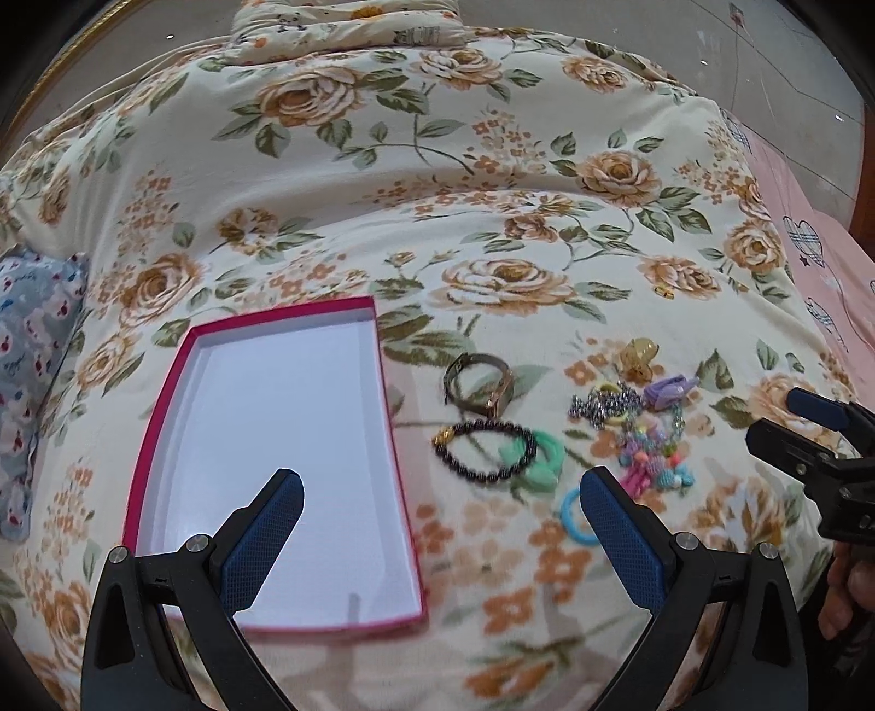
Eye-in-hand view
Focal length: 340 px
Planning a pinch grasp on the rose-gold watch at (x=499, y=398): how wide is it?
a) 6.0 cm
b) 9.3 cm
a)
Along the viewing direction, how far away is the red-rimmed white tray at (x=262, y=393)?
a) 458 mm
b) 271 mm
b)
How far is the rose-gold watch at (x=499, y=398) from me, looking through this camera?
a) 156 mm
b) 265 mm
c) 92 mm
b)
